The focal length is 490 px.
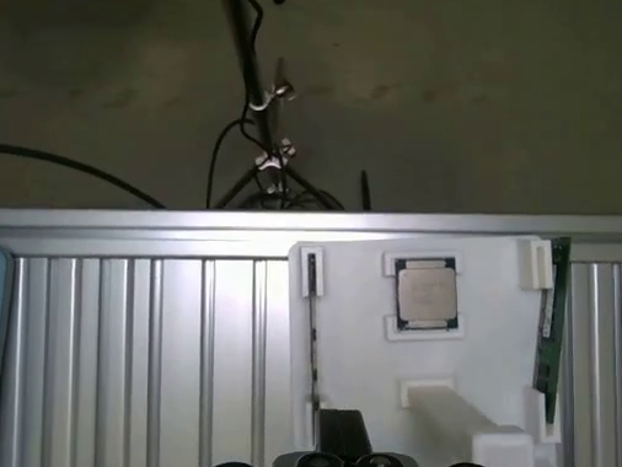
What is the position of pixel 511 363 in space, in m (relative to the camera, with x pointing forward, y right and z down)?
(0.364, 0.152, 0.098)

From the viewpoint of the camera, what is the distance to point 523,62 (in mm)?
1317

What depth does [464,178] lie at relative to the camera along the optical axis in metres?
1.265

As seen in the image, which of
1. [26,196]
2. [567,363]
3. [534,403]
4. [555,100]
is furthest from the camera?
[555,100]

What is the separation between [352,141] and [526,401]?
3.205 ft

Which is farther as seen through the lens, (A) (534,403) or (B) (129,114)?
(B) (129,114)

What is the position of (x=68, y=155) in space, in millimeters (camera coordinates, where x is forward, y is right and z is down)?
(1229, -622, -200)

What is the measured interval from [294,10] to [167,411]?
119.4 centimetres

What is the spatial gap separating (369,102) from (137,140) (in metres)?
0.611

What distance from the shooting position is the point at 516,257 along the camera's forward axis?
1.212ft

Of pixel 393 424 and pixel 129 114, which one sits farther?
pixel 129 114

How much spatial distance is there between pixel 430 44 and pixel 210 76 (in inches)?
23.37

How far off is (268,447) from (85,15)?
4.278ft

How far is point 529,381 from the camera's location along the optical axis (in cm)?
36.4

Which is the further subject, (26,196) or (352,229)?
(26,196)

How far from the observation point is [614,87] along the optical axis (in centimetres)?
131.9

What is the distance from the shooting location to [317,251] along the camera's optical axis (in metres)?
0.342

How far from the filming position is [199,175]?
1235 millimetres

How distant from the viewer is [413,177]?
1.259 meters

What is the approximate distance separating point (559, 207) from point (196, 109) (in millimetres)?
981

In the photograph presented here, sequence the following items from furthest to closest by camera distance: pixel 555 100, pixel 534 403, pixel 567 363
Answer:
pixel 555 100, pixel 567 363, pixel 534 403

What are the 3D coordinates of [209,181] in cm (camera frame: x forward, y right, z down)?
(123.2, -25.8, -13.3)

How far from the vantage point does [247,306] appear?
36.8 cm
